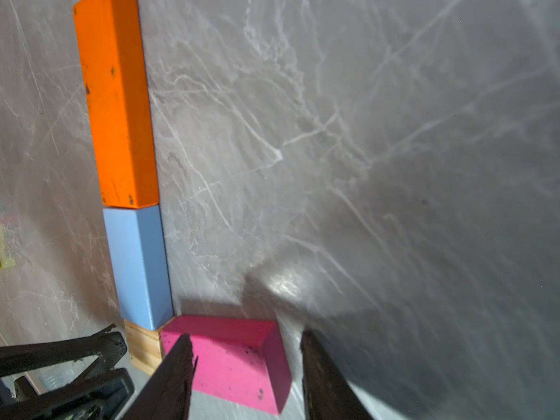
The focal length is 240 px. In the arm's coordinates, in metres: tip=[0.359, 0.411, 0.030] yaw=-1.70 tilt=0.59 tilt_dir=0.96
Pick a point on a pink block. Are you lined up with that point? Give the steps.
Pink block: at (230, 357)
Where the gripper would land: (249, 347)
Gap right in the image ≈ -0.008 m
Gap up in the image ≈ -0.007 m
Image right, in the arm's axes = (cos(yaw), sin(yaw)) = (cos(-1.70), sin(-1.70)) = (-0.129, -0.992)
Image up, in the arm's axes = (-sin(yaw), cos(yaw)) = (0.992, -0.129)
Move = gap right × image right + gap up × image up = -0.008 × (-0.129, -0.992) + (-0.007) × (0.992, -0.129) = (-0.006, 0.009) m
New position = tip + move = (0.359, 0.411) + (-0.006, 0.009) = (0.353, 0.420) m
Distance to move = √((-0.006)² + 0.009²) = 0.011 m
Lined up (within 0.02 m)? 0.011 < 0.02, so yes
